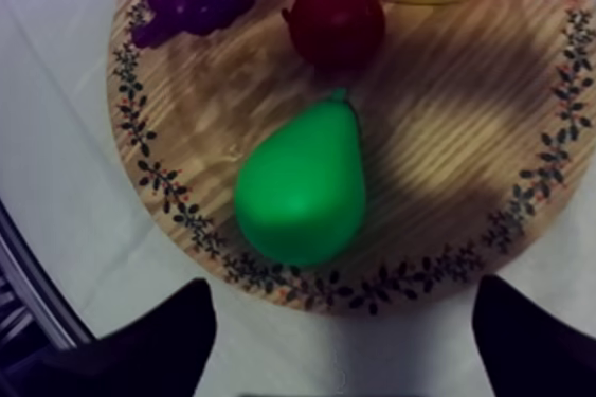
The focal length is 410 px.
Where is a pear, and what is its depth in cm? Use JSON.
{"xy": [300, 190], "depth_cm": 17.6}
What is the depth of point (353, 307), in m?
0.231
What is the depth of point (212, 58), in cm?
22.6
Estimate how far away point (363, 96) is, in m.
0.224
